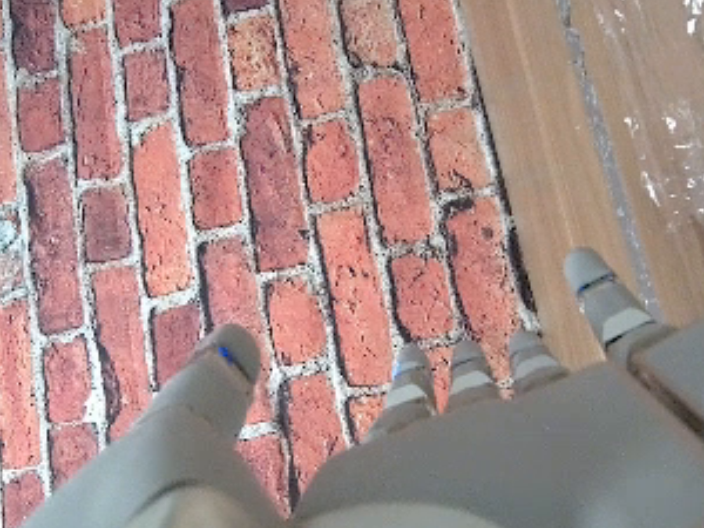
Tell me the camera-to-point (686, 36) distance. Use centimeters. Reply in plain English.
Relative to the camera, point (686, 36) sits at a depth of 18.1 cm.
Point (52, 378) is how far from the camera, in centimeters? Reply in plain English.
Point (52, 378) appears at a camera distance of 61.2 cm.
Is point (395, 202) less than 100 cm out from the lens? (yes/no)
Yes.
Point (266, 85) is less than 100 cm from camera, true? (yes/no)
Yes.
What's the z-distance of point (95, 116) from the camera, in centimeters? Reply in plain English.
From where the picture was taken, point (95, 116) is about 65.0 cm away.
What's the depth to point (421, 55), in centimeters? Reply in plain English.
Along the camera's viewing axis, point (421, 55) is 58.6 cm out.
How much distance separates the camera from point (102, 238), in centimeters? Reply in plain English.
Along the camera's viewing axis, point (102, 238) is 62.4 cm out.
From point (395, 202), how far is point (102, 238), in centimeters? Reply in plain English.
Point (395, 202) and point (102, 238) sit about 34.0 cm from each other.
